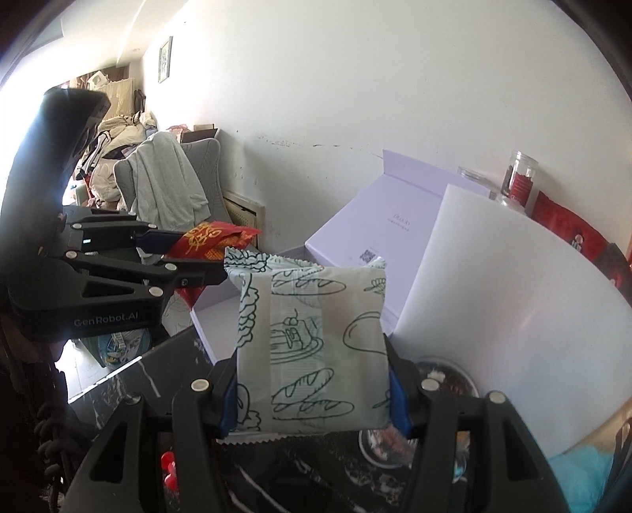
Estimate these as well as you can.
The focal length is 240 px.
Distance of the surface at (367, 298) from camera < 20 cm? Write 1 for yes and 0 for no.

1

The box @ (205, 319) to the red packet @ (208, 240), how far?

22.7 cm

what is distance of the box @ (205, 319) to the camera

34.7 cm

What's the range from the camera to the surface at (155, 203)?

68.8 cm

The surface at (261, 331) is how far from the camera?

9.0 cm

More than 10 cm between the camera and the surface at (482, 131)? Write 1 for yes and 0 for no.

1

